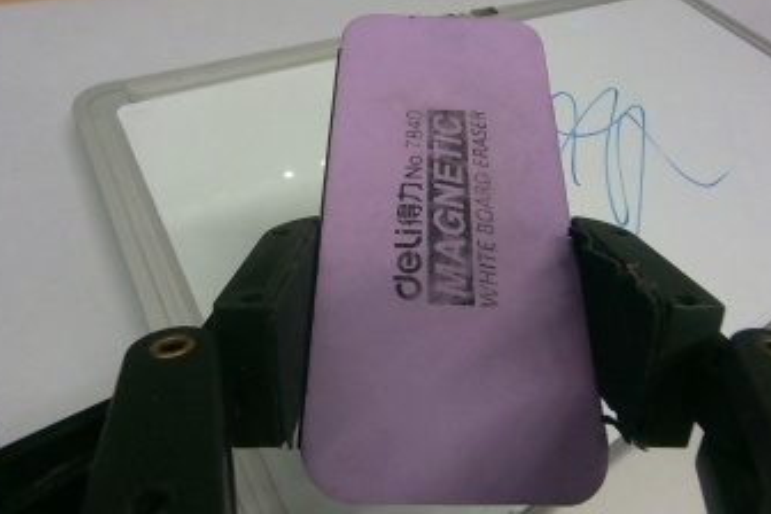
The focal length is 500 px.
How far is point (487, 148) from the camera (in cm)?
10.6
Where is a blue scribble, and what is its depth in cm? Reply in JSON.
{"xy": [620, 173], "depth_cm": 25.7}
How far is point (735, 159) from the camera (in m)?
0.280
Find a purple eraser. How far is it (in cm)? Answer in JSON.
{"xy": [453, 416], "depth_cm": 8.3}
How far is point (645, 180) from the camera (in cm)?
25.7
